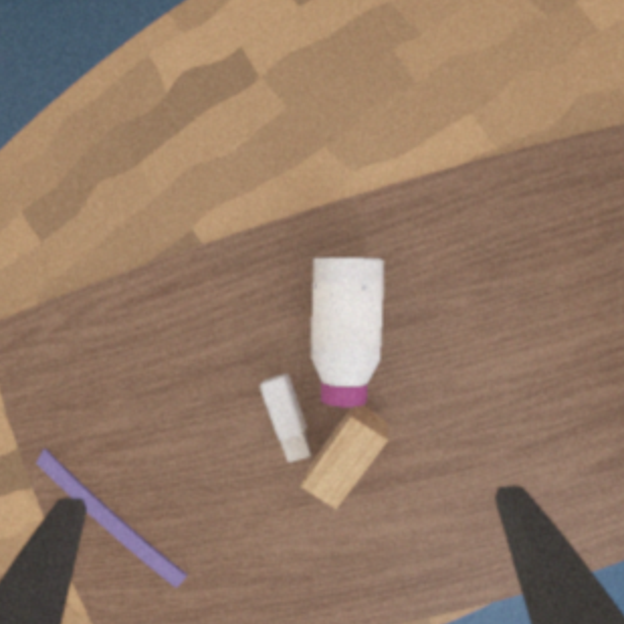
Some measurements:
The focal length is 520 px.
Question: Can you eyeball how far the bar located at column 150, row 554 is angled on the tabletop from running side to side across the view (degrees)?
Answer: 38°.

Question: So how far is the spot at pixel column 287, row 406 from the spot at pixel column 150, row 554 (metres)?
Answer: 0.19 m.

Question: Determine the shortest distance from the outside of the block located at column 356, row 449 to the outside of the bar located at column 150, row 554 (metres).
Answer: 0.15 m.

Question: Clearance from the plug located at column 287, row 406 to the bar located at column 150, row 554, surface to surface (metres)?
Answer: 0.15 m.

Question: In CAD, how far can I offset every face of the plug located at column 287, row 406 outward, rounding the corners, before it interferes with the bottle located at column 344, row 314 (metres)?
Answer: 0.02 m.

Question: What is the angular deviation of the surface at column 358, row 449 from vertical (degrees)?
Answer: 90°.

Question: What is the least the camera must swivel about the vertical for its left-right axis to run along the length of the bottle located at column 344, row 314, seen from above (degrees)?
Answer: 88°.

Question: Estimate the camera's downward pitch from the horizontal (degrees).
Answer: 81°.

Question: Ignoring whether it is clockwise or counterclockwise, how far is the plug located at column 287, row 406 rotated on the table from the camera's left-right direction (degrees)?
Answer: 71°.

